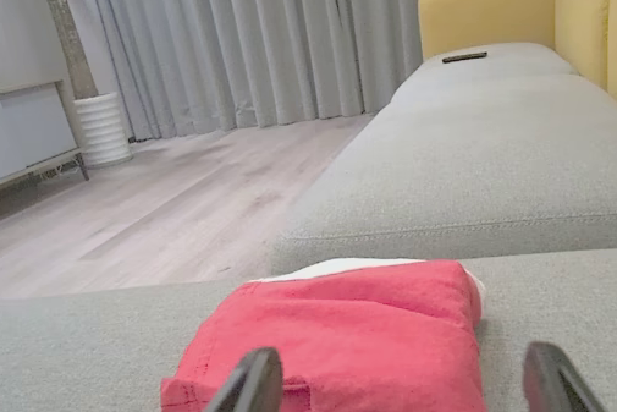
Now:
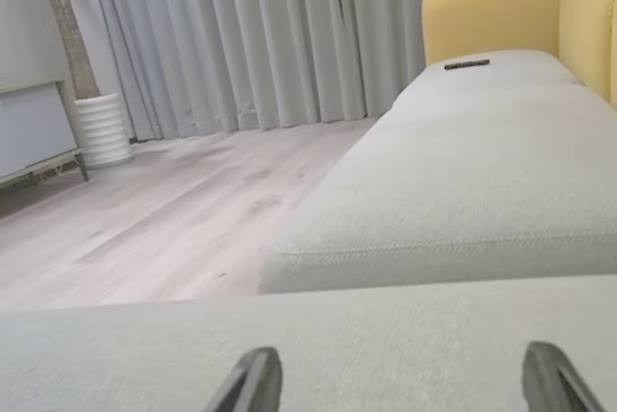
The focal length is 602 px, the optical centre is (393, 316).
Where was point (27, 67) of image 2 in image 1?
[25, 68]
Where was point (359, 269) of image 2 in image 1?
[368, 252]
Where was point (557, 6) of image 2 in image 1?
out of view
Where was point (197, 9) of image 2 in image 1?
[193, 7]
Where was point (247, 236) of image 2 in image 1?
[249, 231]
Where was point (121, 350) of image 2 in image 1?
[146, 324]
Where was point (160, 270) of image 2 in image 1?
[164, 266]
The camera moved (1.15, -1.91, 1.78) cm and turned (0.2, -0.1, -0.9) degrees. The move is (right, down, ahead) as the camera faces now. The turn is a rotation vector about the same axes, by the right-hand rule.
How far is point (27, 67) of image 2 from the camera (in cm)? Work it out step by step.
In image 1: (25, 68)
Lens distortion: small
With the camera's turn undone = (25, 68) rotated by (-0.2, 0.1, 0.9) degrees = (31, 65)
Shift in x = 31 − 27 = 4 px, too small to triangulate
Depth ≈ 317.9 cm
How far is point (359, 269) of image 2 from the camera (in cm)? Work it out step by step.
In image 1: (368, 252)
Lens distortion: small
With the camera's turn undone = (368, 252) rotated by (-0.2, 0.1, 0.9) degrees = (370, 254)
Shift in y = 254 − 269 = -15 px
Pixels from centre = 254 − 316 = -62 px
Depth = (focal length × move down − pixels from centre × move ahead) / shift = (602 × (-1.91) − (-62) × 1.78) / (-15) = (-1149.82 − (-110.36)) / (-15) = -1039.46 / (-15) = 69.3 cm
